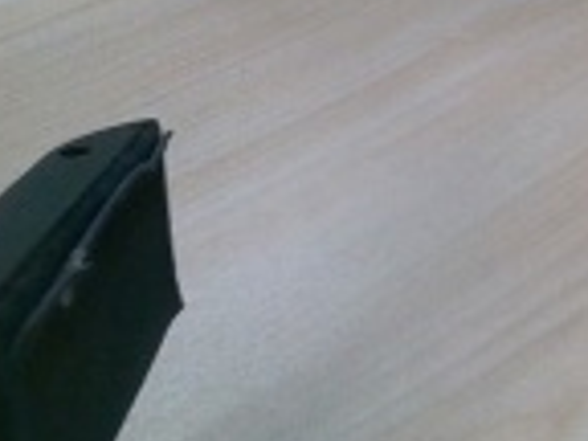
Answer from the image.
**Question:** How far do you reckon the point at (112, 308) is from the point at (373, 422)?
(1) 4 cm (2) 17 cm (3) 8 cm
**Answer:** (3)

**Question:** The point at (255, 120) is how far from the point at (202, 136)? (in centimetres)
**Answer:** 1 cm.

**Question:** I'm trying to figure out if the point at (459, 157) or the point at (136, 193) is closer to the camera. Which?
(1) the point at (136, 193) (2) the point at (459, 157)
**Answer:** (1)

**Question:** From where this photo was taken, how far away is the point at (373, 422)?
(1) 15 cm (2) 24 cm
**Answer:** (1)

**Question:** For my depth test, please say which of the point at (112, 308) and the point at (389, 206) is the farther object.
(1) the point at (389, 206) (2) the point at (112, 308)
**Answer:** (1)

